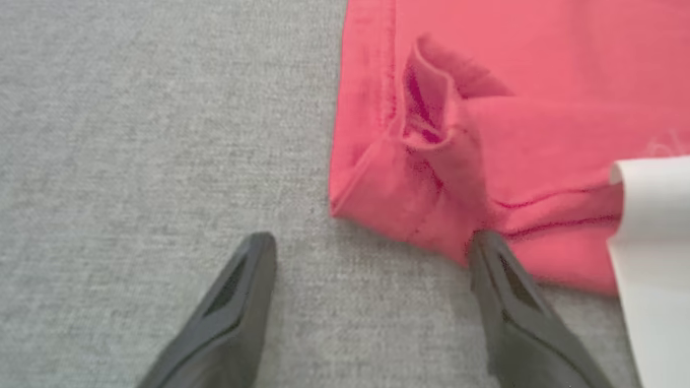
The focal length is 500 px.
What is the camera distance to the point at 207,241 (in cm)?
11.1

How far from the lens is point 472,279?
0.101 meters

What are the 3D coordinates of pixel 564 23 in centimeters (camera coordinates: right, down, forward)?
(8.1, -6.3, 18.1)

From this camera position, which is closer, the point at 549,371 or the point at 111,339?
the point at 549,371

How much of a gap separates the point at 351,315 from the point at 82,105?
0.099 meters

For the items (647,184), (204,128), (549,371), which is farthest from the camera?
(204,128)

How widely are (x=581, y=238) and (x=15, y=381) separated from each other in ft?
0.374

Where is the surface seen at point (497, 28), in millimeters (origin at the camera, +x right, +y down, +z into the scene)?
(55, -59, 176)

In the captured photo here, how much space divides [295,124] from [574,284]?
8.1 cm

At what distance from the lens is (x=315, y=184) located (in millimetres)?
123

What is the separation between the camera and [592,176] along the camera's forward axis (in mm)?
105

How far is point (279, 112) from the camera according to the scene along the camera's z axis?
5.59 inches

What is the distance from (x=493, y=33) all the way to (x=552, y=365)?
133mm

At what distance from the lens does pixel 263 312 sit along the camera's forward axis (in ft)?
0.295

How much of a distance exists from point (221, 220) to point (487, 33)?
0.116 metres

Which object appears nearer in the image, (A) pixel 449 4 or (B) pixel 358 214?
(B) pixel 358 214

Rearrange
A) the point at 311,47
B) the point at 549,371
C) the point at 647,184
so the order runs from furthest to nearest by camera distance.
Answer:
the point at 311,47, the point at 647,184, the point at 549,371

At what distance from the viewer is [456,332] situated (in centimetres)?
9.7

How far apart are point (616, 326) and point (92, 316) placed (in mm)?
105

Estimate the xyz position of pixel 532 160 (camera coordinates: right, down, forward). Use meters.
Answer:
(0.044, -0.008, 0.114)

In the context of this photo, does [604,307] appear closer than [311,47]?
Yes

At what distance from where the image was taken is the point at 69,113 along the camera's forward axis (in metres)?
0.140

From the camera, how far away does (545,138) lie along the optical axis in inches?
4.60
